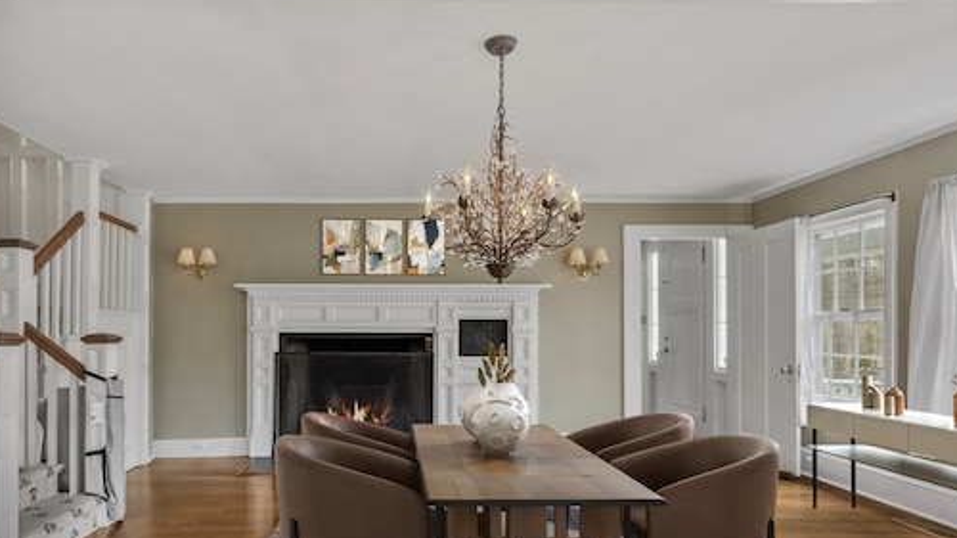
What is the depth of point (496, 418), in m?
2.748
